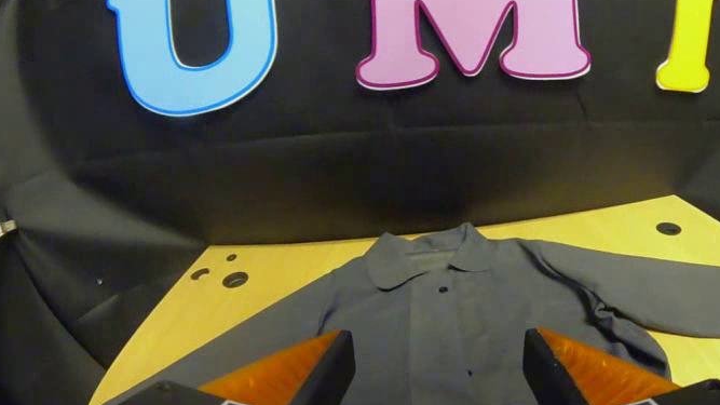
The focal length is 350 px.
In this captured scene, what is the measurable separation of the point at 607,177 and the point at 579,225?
117mm

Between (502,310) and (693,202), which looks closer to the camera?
(502,310)

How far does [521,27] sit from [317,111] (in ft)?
1.079

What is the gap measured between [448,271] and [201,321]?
41.3 cm

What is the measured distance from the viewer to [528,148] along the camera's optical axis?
1.644ft

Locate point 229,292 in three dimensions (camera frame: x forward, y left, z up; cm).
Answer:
(55.6, 23.3, -17.4)

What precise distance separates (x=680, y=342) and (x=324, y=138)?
594 mm

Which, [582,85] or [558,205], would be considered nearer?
[582,85]

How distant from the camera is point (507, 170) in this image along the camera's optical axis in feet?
1.752

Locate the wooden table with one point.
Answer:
(709,363)

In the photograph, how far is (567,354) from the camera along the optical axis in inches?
4.20

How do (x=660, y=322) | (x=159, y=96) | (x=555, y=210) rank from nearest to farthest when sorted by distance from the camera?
(x=660, y=322)
(x=159, y=96)
(x=555, y=210)

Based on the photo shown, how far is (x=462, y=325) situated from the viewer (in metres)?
0.407

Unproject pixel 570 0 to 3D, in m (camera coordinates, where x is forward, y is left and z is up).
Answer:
(0.343, -0.281, 0.329)

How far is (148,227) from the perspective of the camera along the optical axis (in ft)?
2.188

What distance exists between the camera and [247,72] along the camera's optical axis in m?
0.466

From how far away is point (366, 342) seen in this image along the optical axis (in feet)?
1.335

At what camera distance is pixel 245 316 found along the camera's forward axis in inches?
19.11
